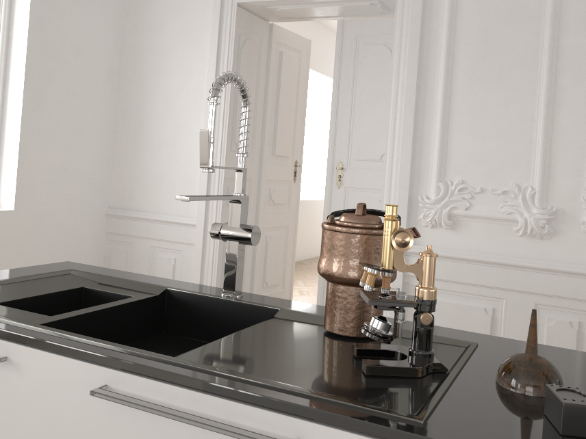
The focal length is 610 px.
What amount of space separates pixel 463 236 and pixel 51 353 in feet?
9.64

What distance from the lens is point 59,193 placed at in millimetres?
4401

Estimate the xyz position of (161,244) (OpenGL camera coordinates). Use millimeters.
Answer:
(-993, -186, -4645)

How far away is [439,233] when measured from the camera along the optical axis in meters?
3.73

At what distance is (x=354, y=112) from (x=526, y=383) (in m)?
3.68

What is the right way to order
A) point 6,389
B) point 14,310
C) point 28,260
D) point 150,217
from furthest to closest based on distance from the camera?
1. point 150,217
2. point 28,260
3. point 14,310
4. point 6,389

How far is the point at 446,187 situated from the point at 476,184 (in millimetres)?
175

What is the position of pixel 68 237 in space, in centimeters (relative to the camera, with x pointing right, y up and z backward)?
(-166, -13, -452)

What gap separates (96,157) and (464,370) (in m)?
4.06

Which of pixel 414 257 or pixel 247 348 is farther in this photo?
pixel 414 257

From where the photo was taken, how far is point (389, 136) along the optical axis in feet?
12.6

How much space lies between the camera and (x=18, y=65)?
4.01m

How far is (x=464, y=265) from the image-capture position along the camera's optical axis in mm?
3655

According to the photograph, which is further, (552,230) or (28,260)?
(28,260)

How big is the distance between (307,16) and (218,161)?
1312mm

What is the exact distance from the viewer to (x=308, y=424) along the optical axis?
2.98 ft

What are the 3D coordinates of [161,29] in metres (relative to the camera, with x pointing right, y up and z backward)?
(-1.02, 1.47, -4.59)

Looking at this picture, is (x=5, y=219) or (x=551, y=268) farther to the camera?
(x=5, y=219)

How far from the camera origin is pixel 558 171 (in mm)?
3419

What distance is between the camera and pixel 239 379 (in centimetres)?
100

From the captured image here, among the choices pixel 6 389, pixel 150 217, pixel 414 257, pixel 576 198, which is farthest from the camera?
pixel 150 217

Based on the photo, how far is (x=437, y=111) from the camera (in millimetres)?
3685

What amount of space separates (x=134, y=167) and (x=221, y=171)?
2.64ft
